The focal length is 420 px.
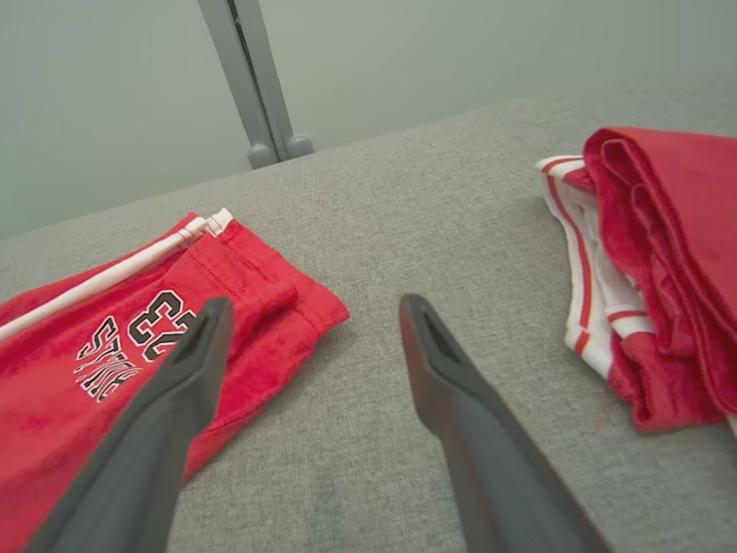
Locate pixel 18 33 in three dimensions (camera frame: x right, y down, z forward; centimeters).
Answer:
(-47.7, -33.6, 49.0)

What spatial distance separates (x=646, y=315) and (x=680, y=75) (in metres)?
0.312

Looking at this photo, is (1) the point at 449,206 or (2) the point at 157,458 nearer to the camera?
(2) the point at 157,458

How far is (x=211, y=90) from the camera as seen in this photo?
1.949ft

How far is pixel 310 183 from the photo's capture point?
0.318m

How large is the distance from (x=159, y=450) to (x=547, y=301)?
0.603ft

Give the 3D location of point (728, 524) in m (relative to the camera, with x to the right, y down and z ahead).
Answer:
(0.111, 0.077, 0.143)

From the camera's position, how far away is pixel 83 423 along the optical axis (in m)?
0.162

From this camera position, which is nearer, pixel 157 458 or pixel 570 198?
pixel 157 458

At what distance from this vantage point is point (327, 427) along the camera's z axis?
0.564ft

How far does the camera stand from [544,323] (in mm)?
199

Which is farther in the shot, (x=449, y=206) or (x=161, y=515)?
(x=449, y=206)

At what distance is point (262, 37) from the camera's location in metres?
0.561

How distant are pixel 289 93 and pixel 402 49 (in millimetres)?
171

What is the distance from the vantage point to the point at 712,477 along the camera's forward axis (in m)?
0.153

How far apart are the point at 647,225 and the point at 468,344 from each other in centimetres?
8.3

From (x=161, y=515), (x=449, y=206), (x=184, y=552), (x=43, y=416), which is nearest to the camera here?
(x=161, y=515)

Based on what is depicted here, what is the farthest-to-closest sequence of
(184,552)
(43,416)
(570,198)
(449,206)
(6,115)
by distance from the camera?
(6,115) > (449,206) > (570,198) > (43,416) > (184,552)

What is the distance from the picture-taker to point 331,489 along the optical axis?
15.6cm

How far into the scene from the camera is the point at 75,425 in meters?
0.163

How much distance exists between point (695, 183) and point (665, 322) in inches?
2.26

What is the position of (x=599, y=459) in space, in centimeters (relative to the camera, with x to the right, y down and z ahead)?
(7.9, 6.4, 15.8)

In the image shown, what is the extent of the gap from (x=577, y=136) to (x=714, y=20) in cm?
54.7
